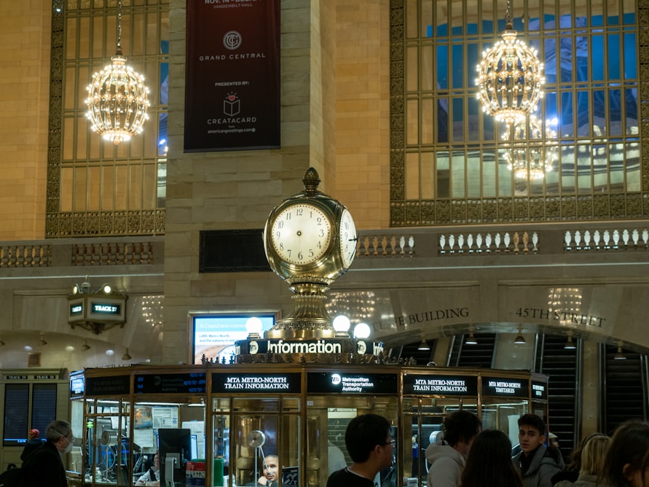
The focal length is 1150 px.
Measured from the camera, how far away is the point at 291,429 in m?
6.82

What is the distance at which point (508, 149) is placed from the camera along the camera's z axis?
22088mm

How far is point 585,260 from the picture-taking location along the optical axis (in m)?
16.1

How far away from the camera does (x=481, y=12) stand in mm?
22493

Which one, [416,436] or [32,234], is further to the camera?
[32,234]

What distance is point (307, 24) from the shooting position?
1619 cm

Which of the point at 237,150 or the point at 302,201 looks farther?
the point at 237,150

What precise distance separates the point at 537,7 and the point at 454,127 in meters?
2.83

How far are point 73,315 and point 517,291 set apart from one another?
6.68 meters

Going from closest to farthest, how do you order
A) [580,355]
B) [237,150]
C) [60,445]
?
[60,445]
[237,150]
[580,355]

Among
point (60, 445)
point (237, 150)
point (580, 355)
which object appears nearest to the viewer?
point (60, 445)

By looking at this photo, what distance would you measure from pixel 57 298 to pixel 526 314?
7.23 metres

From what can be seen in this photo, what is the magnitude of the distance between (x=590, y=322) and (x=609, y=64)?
7569mm

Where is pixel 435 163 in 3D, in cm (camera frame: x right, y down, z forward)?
(215, -155, 2232)

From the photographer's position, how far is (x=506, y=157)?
22073mm

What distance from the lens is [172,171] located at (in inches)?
642

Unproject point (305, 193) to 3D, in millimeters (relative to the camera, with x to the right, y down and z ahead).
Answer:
(-119, -314, 7234)

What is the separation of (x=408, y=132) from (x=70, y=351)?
25.6 ft

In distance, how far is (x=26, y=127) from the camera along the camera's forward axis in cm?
2350

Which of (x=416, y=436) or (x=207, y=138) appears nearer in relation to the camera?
(x=416, y=436)

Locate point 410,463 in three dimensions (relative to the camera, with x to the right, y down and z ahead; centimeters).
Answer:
(53, 134, 702)

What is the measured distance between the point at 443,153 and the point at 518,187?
160cm

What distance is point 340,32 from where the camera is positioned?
75.4ft
